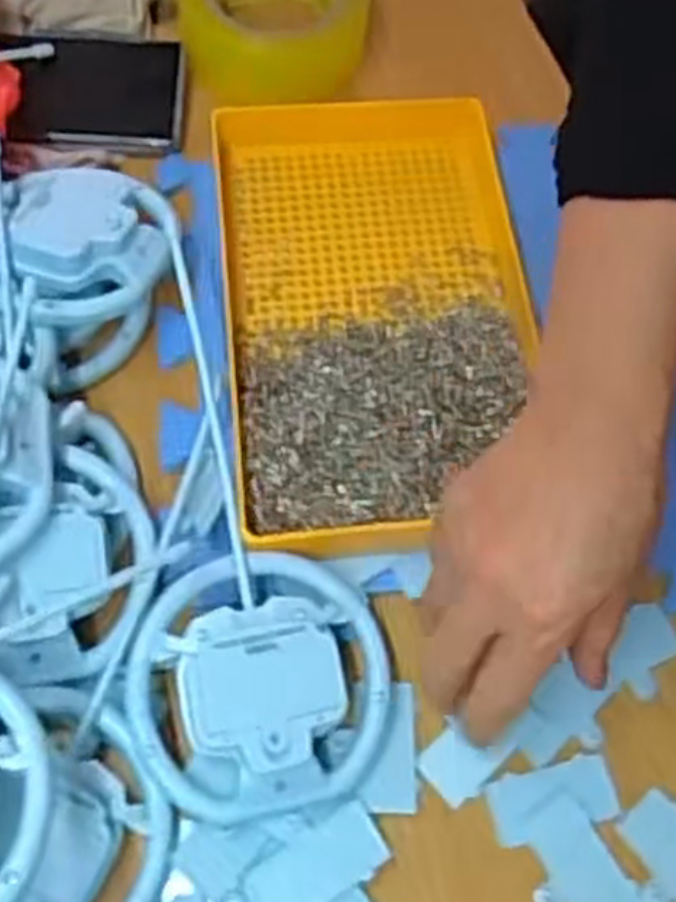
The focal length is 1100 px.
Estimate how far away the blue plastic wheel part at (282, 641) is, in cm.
48.4
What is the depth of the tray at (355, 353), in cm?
53.2
